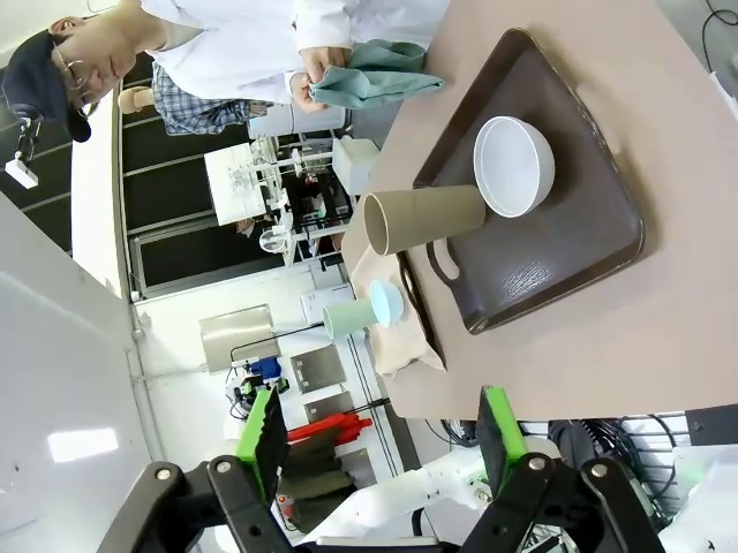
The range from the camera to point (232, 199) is 127.1 inches.
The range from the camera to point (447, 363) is 32.9 inches.
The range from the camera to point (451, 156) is 24.7 inches.
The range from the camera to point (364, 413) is 174.3 inches.
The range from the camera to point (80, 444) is 88.5 inches.
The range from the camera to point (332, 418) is 169.7 inches.
